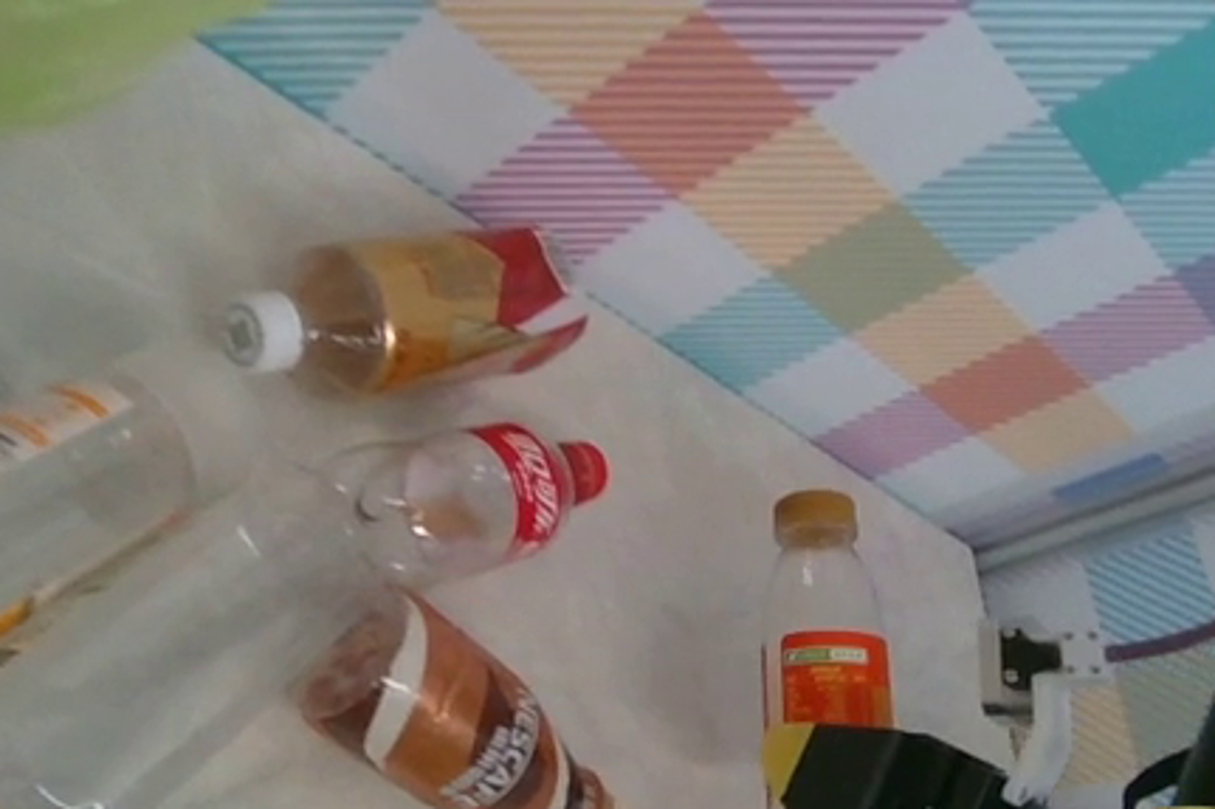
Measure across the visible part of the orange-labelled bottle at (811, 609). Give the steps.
Physical size: about 5.1 cm
Opposite edges: (765, 610), (878, 608)
Apparent size = sqrt((878 - 765)^2 + (610 - 608)^2) = 113 px
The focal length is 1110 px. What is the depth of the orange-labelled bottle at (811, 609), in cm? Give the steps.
Depth = focal length * physical size / apparent size = 1110 * 5.1 / 113 = 50.1 cm
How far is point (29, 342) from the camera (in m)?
0.386
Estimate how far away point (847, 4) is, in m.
0.511
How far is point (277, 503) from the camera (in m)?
0.363
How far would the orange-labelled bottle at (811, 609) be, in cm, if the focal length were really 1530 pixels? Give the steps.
Depth = focal length * physical size / apparent size = 1530 * 5.1 / 113 = 69.1 cm
